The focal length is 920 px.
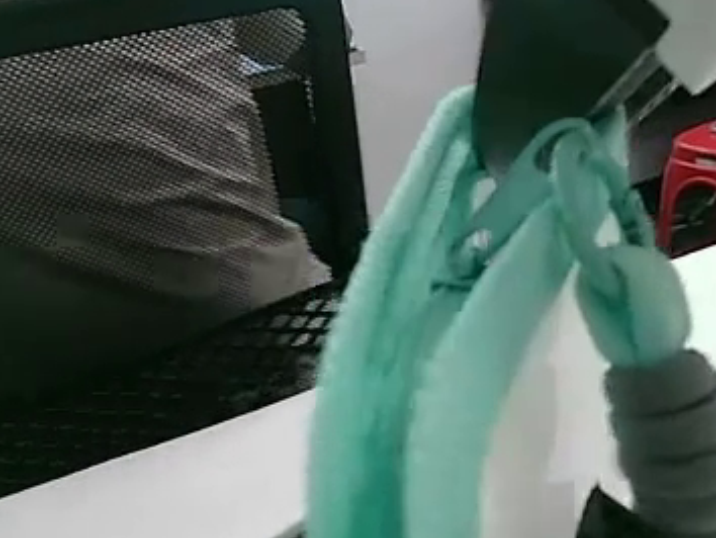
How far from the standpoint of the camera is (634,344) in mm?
115

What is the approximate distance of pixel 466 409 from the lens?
0.102 m

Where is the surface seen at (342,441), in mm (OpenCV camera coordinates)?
(-2, 19, 99)

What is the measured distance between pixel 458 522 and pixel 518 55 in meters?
0.076

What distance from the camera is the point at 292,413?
501 mm

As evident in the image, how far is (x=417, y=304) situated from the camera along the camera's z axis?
109 mm

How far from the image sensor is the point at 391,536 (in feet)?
0.316

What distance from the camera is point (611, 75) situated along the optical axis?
0.440ft

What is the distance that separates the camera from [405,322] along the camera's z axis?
10.8 cm

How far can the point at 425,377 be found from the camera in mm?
103

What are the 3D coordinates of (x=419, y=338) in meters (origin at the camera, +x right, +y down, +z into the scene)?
(0.007, 0.008, 0.106)

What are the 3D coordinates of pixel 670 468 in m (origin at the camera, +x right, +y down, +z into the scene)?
(0.040, 0.026, 0.116)

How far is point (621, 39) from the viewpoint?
0.132m
